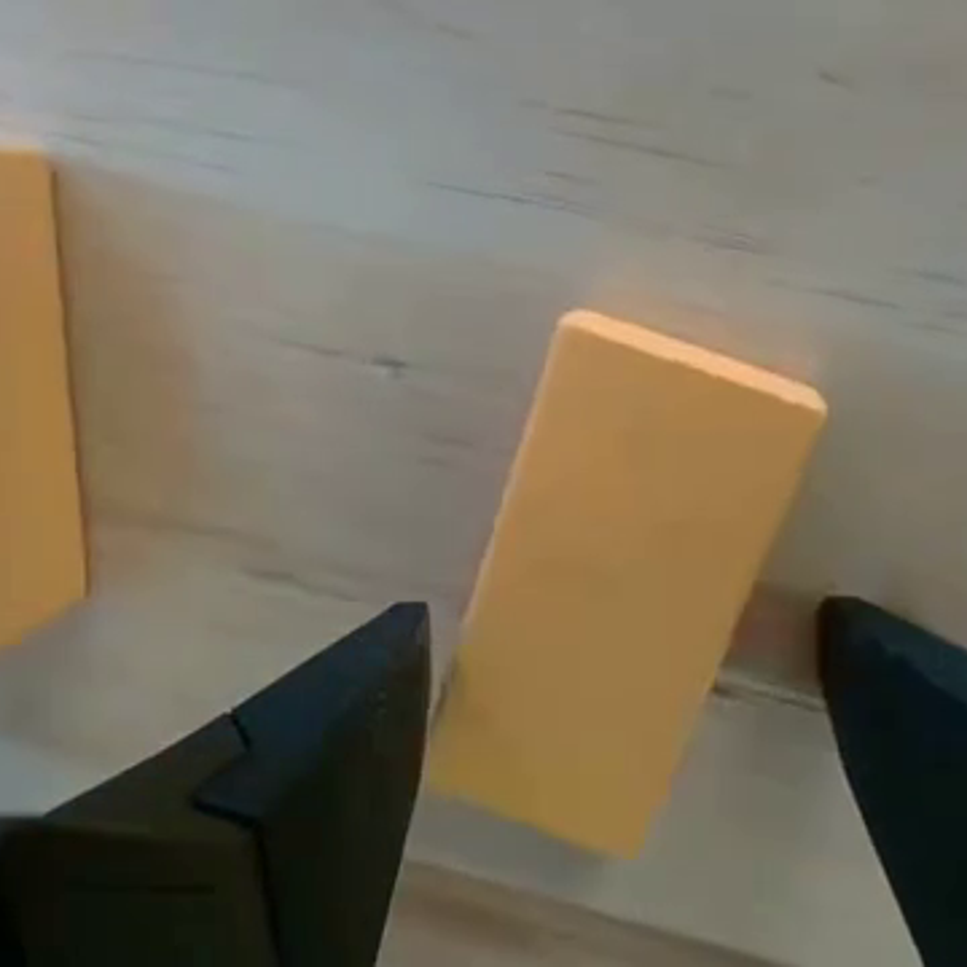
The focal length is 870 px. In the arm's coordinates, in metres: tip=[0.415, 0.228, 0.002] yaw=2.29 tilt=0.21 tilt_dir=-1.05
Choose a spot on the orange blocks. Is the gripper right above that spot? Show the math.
Orange blocks: pixel (624, 581)
Going straight down, the gripper lands at: (638, 635)
Error right in the picture ≈ -0.001 m
Error up in the picture ≈ 0.011 m
Picture right, in the arm's axes = (cos(yaw), sin(yaw)) = (cos(2.29), sin(2.29)) = (-0.659, 0.752)
Picture up, in the arm's axes = (-sin(yaw), cos(yaw)) = (-0.752, -0.659)
Move = error right × picture right + error up × picture up = -0.001 × (-0.659, 0.752) + 0.011 × (-0.752, -0.659) = (-0.008, -0.008) m
New position = tip + move = (0.415, 0.228) + (-0.008, -0.008) = (0.407, 0.220) m
Length of the move = √((-0.008)² + (-0.008)²) = 0.011 m
Lined up (within 0.02 m)? 0.011 < 0.02, so yes
